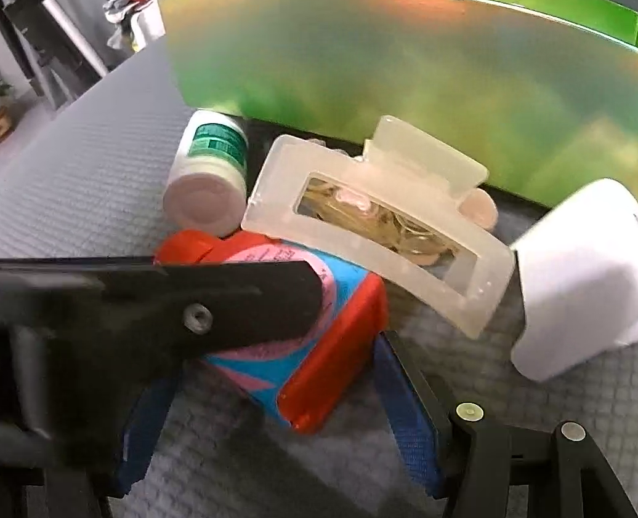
The surface at <377, 181> is at a depth of eleven centimetres.
The range from the camera to the surface at <423, 114> is fourteen centimetres.
The red-capped bottle seen at <333, 360> lies at roughly ten centimetres from the camera.
Looking through the camera, the surface at <387, 189> is about eleven centimetres away.
From the look of it, the surface at <586, 306> is nine centimetres from the camera.
The distance between the lens and the surface at <282, 366> is ten centimetres.
